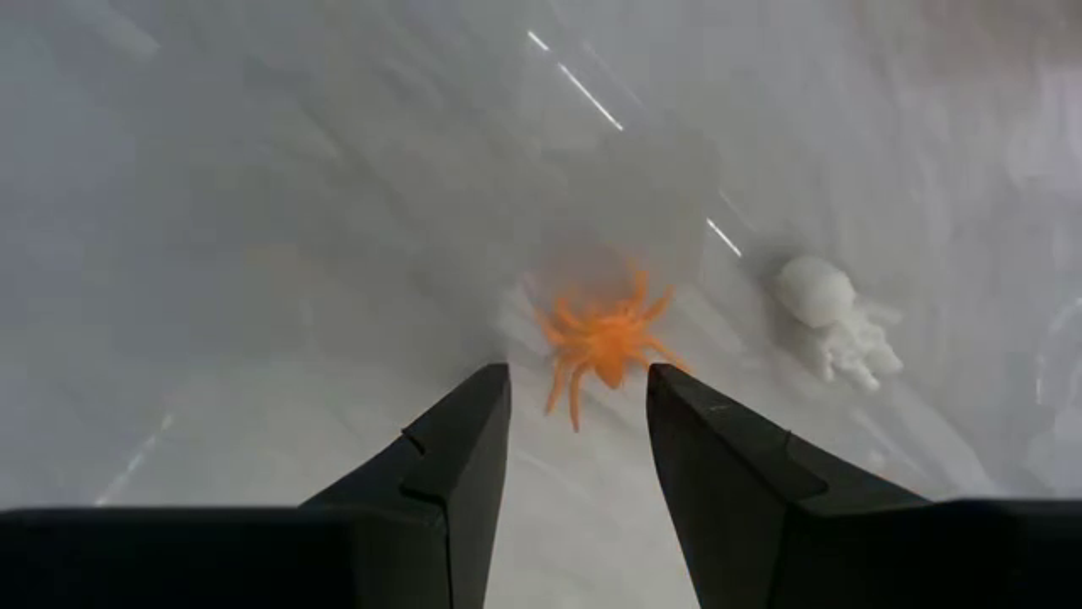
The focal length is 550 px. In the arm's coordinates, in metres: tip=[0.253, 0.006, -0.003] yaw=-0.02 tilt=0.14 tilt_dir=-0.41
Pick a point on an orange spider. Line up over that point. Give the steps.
Orange spider: pixel (604, 344)
Going straight down, the gripper lands at: (586, 381)
Gap right in the picture ≈ 0.003 m
Gap up in the picture ≈ 0.008 m
Picture right, in the arm's axes = (cos(yaw), sin(yaw)) = (cos(-0.02), sin(-0.02)) = (1.000, -0.020)
Picture up, in the arm's axes = (-sin(yaw), cos(yaw)) = (0.020, 1.000)
Move = gap right × picture right + gap up × picture up = 0.003 × (1.000, -0.020) + 0.008 × (0.020, 1.000) = (0.003, 0.008) m
Target = tip + move = (0.253, 0.006) + (0.003, 0.008) = (0.256, 0.014) m
Distance to move = √(0.003² + 0.008²) = 0.009 m
Lined up already (within 0.02 m)? 0.009 < 0.02, so yes
